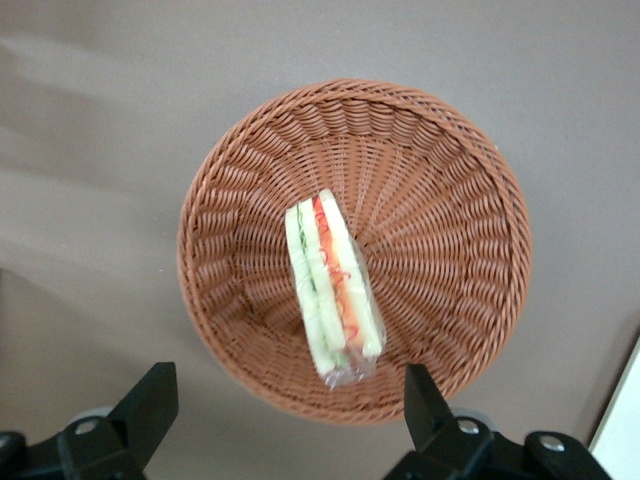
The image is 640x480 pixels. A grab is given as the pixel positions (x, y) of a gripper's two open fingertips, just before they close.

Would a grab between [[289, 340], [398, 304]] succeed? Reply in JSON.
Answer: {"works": true}

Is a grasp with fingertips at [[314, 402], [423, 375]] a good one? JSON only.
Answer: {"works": false, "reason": "misses"}

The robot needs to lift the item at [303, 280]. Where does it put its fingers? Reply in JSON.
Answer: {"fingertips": [[285, 326], [385, 271]]}

